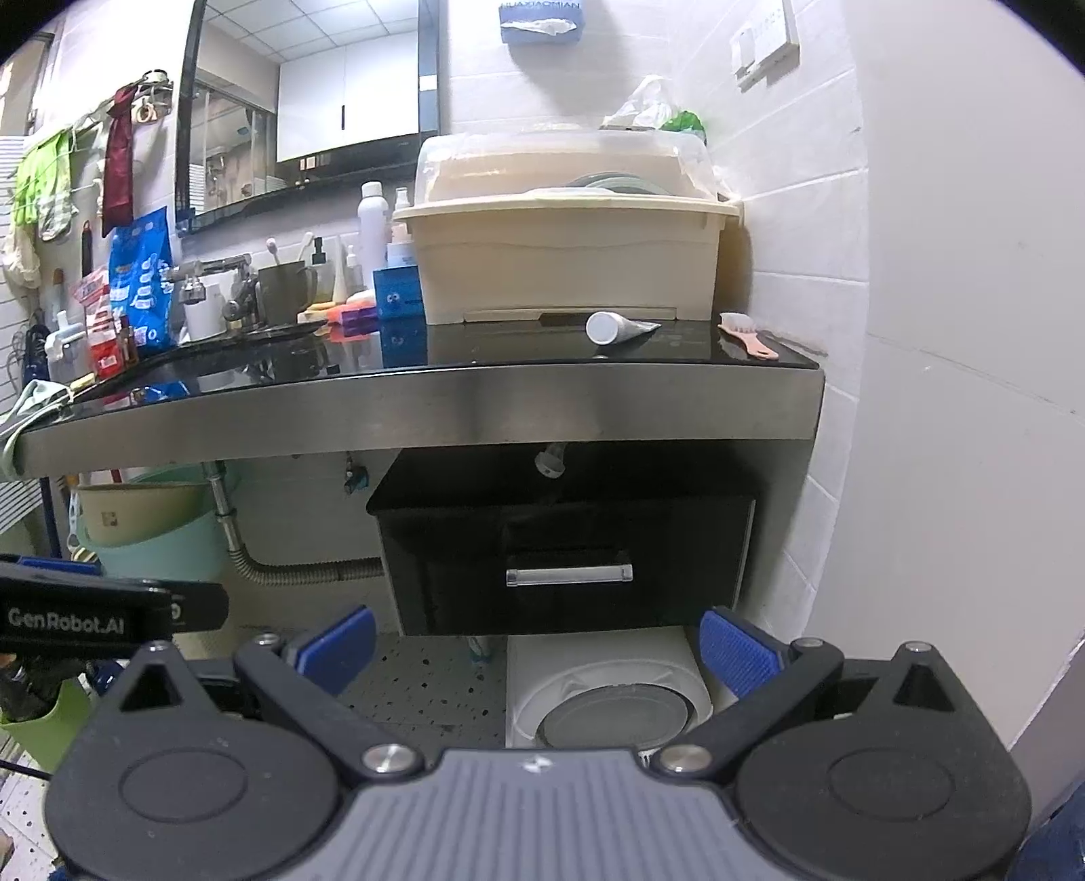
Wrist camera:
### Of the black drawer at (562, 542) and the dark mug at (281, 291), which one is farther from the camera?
The dark mug

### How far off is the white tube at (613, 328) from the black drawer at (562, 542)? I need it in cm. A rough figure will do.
26 cm

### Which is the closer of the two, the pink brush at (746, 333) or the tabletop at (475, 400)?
The tabletop

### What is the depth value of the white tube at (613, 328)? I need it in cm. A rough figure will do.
44 cm

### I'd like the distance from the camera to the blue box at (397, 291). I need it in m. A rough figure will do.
0.69 m

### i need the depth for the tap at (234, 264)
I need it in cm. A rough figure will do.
78 cm

